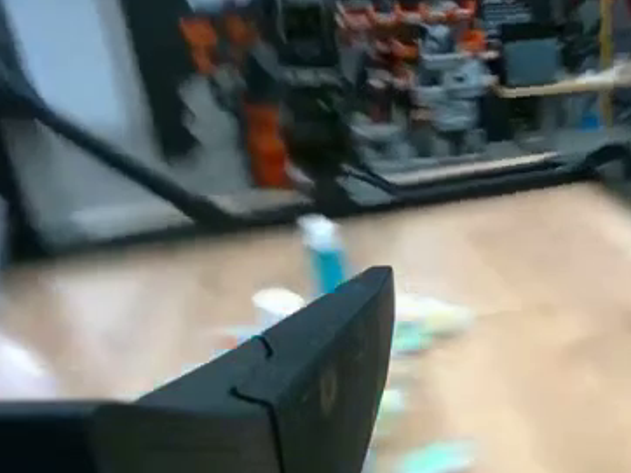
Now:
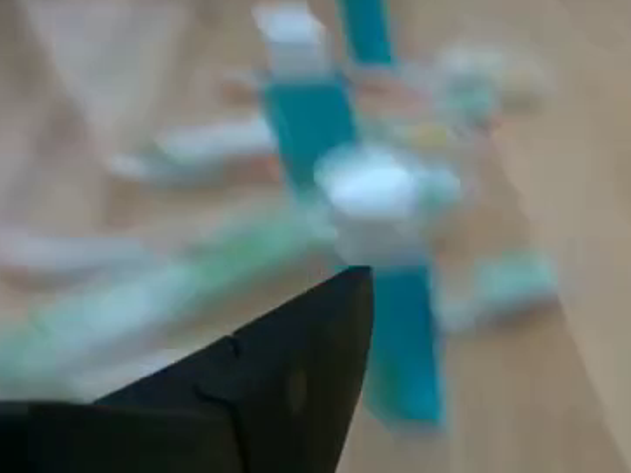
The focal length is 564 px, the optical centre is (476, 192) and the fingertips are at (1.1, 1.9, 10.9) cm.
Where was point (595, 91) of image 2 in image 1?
[502, 323]
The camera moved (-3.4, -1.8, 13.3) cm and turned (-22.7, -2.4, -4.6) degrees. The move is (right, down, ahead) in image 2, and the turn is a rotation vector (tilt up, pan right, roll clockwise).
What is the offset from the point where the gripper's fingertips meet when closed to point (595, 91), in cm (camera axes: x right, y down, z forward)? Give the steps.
Same point in image 1: (502, 323)
Lens distortion: small
Without the rotation = (502, 323) rotated by (22.7, 2.4, 4.6) degrees = (524, 99)
Disparity in x = 524 − 595 = -71 px
Pixels from centre = 524 − 476 = 48 px
Depth = (focal length × move right − pixels from centre × move ahead) / disparity = (564 × (-3.4) − 48 × 13.3) / (-71) = (-1917.6 − 638.4) / (-71) = -2556 / (-71) = 36.0 cm
Right of the camera = (x − centre x) × depth / focal length = (595 − 476) × 36.0 / 564 = 7.6 cm
Down from the camera = (y − centre y) × depth / focal length = (91 − 192) × 36.0 / 564 = -6.4 cm
Offset = (right, down, depth) − fingertips = (7.6, -6.4, 36.0) − (1.1, 1.9, 10.9) = (6.5, -8.3, 25.1) cm
Would closing now pinch that exact spot? no
